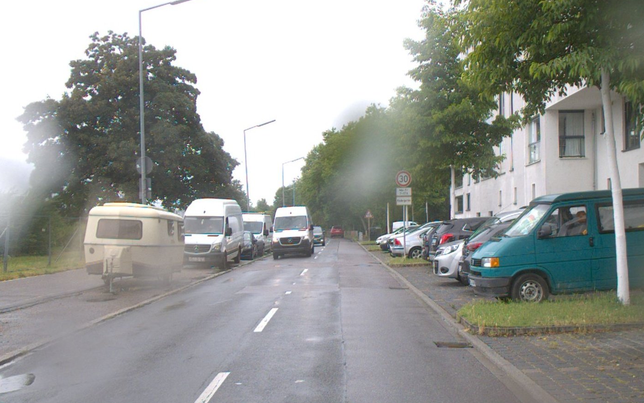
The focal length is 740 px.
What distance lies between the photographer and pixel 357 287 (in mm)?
17821

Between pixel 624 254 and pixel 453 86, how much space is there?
57.2 feet

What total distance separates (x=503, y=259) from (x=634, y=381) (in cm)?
593

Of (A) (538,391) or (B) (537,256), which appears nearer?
(A) (538,391)

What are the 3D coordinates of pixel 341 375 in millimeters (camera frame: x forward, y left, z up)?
(7424, -189, -1667)

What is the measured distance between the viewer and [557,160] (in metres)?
35.7

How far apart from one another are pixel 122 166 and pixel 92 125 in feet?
31.8

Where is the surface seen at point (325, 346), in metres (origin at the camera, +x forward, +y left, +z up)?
(9.19, -0.05, -1.71)

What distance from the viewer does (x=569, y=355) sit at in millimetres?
8319

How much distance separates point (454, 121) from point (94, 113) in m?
41.8

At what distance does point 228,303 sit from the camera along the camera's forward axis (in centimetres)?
1457

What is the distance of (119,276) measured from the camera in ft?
63.6

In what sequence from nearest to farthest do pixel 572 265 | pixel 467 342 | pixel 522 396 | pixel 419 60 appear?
pixel 522 396 < pixel 467 342 < pixel 572 265 < pixel 419 60

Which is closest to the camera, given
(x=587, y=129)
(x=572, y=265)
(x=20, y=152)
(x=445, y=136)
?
(x=572, y=265)

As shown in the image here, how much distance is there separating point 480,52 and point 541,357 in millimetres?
4936

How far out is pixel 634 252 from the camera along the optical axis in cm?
1262

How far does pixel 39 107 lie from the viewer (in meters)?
61.7

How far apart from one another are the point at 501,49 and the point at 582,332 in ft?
13.9

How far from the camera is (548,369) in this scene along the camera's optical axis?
24.3ft

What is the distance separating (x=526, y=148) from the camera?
130 ft

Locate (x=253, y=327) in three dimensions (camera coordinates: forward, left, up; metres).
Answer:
(10.69, 0.98, -1.72)

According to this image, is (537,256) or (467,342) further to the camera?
(537,256)
